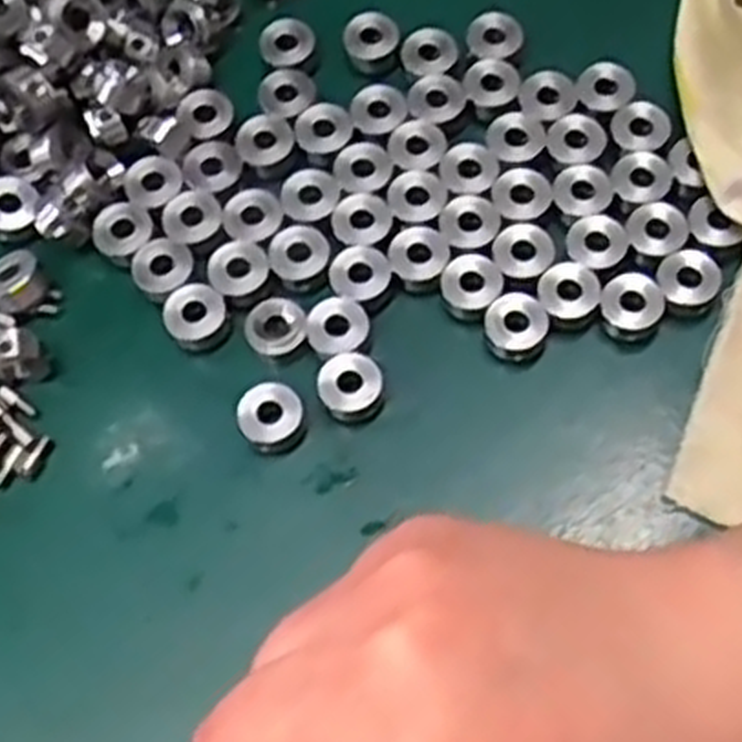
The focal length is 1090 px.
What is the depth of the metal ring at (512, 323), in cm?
34.4
